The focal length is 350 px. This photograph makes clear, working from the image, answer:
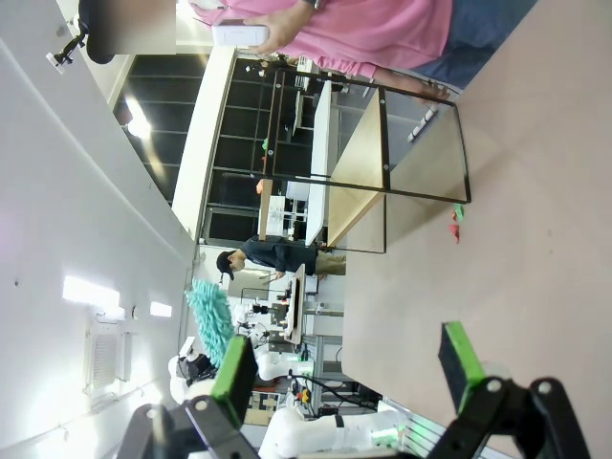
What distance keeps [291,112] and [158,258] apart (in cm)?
254.9

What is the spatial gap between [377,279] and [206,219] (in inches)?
180.69

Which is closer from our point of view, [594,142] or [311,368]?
[594,142]

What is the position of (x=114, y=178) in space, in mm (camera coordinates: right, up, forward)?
(-1574, 525, 2653)

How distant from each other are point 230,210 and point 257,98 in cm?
190.6

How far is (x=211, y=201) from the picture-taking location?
5.197 metres

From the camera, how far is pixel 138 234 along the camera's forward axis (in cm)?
341.4

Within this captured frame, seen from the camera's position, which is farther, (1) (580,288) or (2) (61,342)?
(2) (61,342)

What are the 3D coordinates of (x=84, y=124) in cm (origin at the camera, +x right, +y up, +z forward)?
(-148.4, 79.7, 200.4)

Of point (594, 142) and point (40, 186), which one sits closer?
point (594, 142)

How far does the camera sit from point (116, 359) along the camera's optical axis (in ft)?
9.555

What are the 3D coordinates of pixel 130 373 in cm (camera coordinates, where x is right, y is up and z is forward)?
(-179.5, -141.7, 322.9)

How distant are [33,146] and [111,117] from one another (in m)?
0.908

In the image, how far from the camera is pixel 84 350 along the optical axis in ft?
7.621

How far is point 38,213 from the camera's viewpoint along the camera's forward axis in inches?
68.08

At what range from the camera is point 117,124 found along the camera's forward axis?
98.18 inches

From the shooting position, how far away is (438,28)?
0.503 metres

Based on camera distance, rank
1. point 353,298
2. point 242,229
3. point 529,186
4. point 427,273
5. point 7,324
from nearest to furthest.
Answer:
point 529,186
point 427,273
point 353,298
point 7,324
point 242,229

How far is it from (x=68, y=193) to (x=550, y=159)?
101.30 inches

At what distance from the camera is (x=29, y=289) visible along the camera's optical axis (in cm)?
164.9

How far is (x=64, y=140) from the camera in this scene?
1876 mm

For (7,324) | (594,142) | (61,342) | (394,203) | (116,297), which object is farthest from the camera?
(116,297)

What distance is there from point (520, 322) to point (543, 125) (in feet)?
0.808
